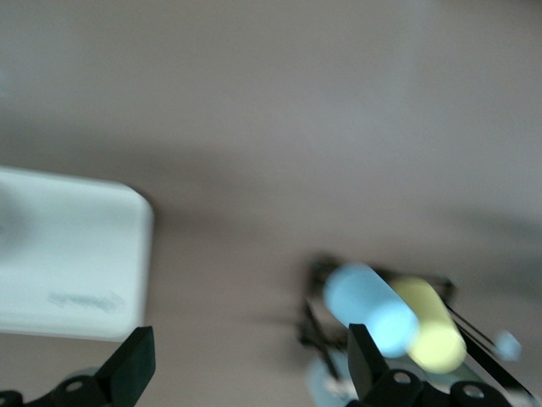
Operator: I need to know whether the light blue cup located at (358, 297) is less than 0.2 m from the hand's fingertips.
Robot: nope
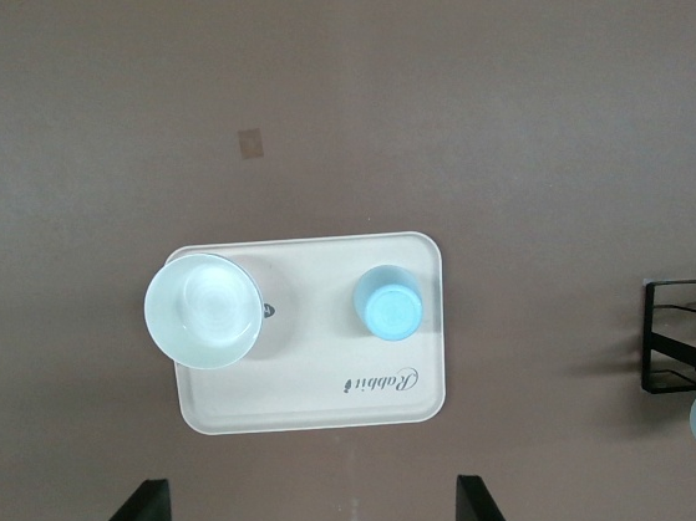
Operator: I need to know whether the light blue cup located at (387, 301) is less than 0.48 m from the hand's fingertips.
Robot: yep
